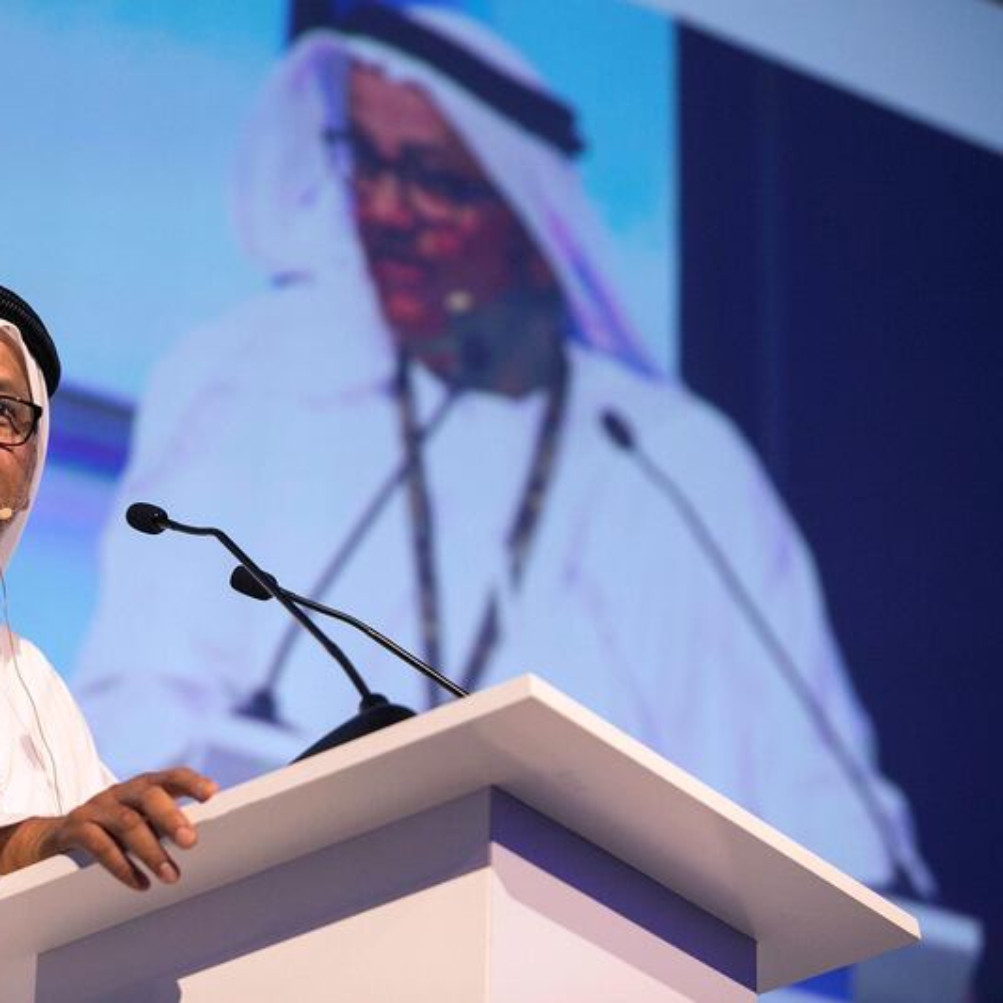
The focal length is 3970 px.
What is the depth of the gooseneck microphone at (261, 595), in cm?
504.5
